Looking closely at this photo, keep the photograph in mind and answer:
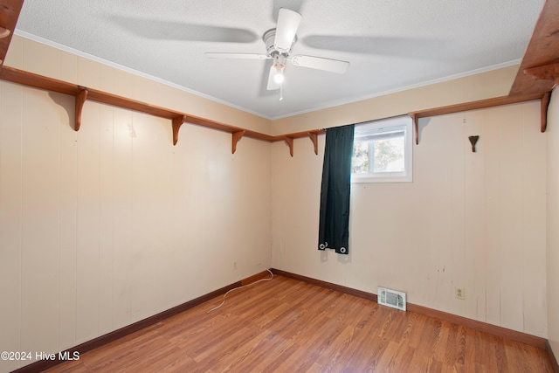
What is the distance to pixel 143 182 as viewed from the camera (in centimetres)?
241

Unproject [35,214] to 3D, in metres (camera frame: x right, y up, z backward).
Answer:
(-1.82, -0.21, -1.80)

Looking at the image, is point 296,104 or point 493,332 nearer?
point 493,332

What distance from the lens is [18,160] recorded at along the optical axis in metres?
1.75

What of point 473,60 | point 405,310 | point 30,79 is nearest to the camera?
point 30,79

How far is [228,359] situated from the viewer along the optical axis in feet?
6.30

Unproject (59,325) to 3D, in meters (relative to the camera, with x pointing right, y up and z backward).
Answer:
(-1.72, -1.09, -1.89)

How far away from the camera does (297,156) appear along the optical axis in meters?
3.62

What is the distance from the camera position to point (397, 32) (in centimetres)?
177

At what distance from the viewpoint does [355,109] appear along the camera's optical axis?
10.1 feet

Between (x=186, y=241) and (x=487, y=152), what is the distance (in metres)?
3.20

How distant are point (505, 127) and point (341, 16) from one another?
187 cm

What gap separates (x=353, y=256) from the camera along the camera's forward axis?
10.1 feet

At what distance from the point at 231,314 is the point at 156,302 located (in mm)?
768

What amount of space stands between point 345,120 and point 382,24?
1.51 metres

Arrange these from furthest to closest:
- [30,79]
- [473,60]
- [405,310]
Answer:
[405,310], [473,60], [30,79]

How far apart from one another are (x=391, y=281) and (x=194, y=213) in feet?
7.94

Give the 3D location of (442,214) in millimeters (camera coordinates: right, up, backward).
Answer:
(1671, -287, -2486)

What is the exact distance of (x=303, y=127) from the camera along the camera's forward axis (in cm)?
355

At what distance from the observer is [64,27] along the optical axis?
1.71 meters

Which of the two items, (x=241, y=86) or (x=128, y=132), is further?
(x=241, y=86)

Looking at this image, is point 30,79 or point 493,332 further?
point 493,332

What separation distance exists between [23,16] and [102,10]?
53 centimetres
